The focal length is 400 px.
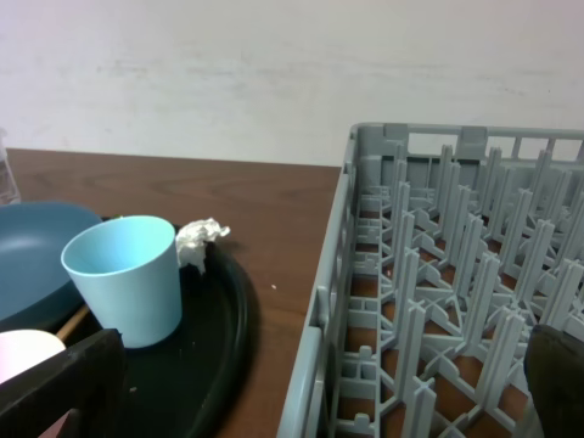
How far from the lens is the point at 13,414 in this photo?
64 millimetres

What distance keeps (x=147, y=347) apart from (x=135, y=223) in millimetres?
99

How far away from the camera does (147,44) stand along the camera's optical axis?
1.963 ft

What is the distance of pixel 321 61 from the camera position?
0.55 meters

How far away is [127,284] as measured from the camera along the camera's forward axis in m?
0.27

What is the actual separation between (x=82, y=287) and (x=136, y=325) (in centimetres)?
4.7

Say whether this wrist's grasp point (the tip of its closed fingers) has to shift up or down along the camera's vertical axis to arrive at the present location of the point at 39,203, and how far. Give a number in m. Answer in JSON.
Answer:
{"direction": "up", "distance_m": 0.051}

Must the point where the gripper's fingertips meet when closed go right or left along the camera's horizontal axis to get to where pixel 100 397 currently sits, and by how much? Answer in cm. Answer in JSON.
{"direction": "left", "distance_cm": 4.7}

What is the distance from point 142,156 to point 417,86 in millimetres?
463

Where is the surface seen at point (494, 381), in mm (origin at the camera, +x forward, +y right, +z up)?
(234, 126, -101)

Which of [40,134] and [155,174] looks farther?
[40,134]

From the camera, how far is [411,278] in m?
0.27

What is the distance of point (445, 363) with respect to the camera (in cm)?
26.8

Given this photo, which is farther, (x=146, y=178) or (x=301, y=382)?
(x=146, y=178)

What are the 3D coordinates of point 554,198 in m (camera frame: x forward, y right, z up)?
(0.394, 0.278, 0.021)

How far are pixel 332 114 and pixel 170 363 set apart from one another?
1.354 ft

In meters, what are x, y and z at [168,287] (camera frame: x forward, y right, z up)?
(0.301, -0.090, -0.051)

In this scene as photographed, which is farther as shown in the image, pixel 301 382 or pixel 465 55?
pixel 465 55

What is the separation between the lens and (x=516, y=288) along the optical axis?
326 mm

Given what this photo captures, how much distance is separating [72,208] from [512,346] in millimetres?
424

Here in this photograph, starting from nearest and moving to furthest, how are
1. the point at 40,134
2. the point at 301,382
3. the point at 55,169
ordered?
the point at 301,382 → the point at 55,169 → the point at 40,134

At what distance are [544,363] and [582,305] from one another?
0.30 m

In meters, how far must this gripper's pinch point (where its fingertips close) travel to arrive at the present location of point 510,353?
0.18

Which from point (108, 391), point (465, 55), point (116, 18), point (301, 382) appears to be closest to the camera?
point (108, 391)

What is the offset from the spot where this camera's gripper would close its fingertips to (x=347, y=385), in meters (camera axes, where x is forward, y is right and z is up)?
(0.170, 0.030, -0.078)

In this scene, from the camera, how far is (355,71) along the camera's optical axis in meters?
0.55

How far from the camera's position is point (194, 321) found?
13.46 inches
